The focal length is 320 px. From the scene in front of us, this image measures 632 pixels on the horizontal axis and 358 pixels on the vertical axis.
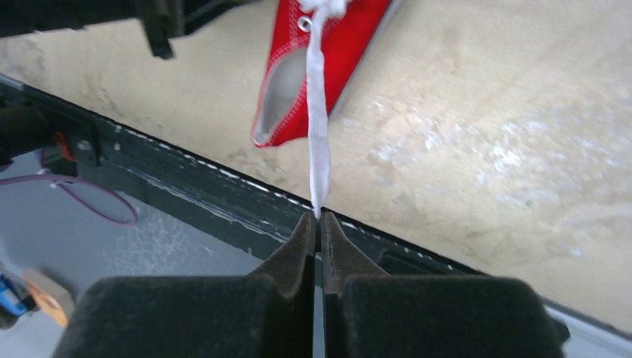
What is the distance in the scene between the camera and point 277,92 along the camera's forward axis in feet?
0.86

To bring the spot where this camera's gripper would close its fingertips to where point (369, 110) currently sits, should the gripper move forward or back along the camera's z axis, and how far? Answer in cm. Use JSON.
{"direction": "forward", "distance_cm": 14.6}

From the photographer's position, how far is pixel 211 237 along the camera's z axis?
450 mm

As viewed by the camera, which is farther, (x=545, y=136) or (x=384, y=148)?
(x=384, y=148)

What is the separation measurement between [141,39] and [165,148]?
0.415 ft

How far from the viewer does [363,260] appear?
0.09 m

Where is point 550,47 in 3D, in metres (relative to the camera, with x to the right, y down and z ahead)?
(0.162, -0.097, 0.226)

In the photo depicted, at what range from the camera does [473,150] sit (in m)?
0.28

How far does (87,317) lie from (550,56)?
11.47 inches

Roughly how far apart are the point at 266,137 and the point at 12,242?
78.6 cm

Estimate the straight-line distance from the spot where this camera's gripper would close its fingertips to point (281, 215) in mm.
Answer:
246

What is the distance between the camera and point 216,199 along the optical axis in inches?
16.40

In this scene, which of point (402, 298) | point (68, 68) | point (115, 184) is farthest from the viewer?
point (115, 184)

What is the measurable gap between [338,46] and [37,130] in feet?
1.46

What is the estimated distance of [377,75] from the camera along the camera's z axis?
278 millimetres

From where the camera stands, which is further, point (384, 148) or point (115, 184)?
point (115, 184)

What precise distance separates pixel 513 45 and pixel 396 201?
0.17 metres

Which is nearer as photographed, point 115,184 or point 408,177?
point 408,177

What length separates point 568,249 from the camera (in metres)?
0.29

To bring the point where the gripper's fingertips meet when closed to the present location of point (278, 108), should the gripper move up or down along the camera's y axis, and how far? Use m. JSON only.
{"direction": "up", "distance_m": 0.078}

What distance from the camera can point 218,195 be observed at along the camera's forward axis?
41.1 centimetres

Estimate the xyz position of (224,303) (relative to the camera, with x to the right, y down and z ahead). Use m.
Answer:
(-0.010, 0.012, 0.033)

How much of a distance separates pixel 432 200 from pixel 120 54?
0.38 m

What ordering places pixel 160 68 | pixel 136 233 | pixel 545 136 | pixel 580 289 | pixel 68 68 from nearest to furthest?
pixel 545 136 → pixel 580 289 → pixel 160 68 → pixel 68 68 → pixel 136 233

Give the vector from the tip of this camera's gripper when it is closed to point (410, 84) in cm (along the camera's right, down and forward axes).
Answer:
(7.6, -9.9, 12.2)

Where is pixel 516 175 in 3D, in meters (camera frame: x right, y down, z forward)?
(0.168, -0.008, 0.276)

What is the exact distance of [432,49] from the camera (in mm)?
254
